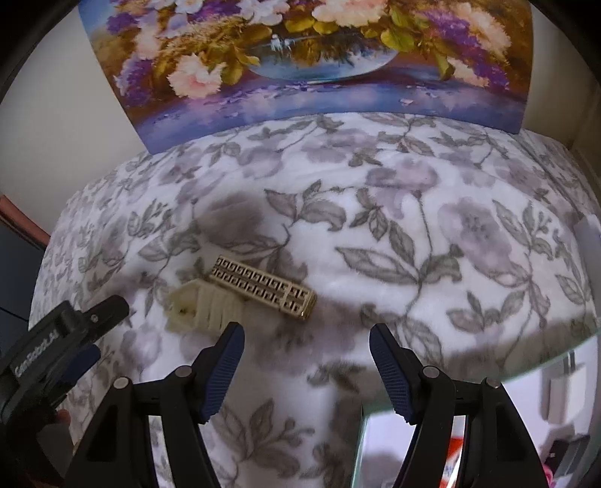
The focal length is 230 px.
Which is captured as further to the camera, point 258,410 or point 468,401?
point 258,410

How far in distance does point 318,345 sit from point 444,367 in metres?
0.087

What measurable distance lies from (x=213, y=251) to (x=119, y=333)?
0.145 meters

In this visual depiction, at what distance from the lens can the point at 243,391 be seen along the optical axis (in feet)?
0.455

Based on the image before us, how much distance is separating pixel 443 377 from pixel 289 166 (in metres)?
0.207

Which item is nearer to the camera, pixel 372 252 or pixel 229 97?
pixel 372 252

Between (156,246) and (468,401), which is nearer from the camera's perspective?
(468,401)

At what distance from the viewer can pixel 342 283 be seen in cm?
15.4

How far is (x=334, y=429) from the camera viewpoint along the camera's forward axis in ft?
0.391

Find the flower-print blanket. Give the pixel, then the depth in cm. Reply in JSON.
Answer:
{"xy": [375, 232], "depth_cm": 16.5}

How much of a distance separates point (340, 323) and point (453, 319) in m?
0.079

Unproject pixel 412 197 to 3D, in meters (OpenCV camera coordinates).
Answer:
(0.089, -0.055, 0.170)

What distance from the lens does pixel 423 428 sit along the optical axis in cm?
4.7

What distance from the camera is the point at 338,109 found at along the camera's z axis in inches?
9.08

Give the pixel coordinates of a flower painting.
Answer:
(301, 63)

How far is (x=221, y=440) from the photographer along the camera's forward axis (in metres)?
0.126

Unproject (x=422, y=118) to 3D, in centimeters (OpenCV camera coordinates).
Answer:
(14.1, -17.5, 21.0)

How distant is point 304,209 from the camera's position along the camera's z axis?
0.177 metres

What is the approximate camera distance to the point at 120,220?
25.0cm
